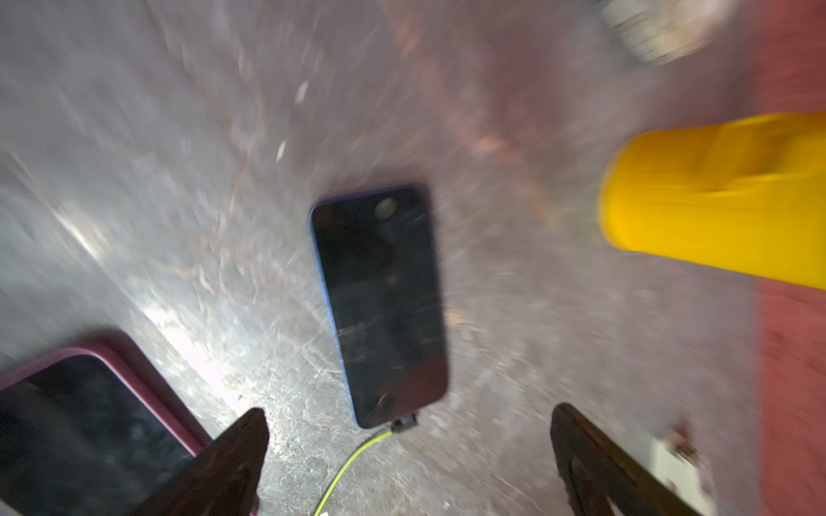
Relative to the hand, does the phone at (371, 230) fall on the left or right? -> left
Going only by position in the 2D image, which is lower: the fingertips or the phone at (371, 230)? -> the fingertips
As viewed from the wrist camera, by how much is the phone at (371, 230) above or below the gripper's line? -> up: 2.4 cm
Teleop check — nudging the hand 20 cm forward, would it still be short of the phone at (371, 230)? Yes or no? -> no
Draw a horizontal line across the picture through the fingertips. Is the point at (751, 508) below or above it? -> below
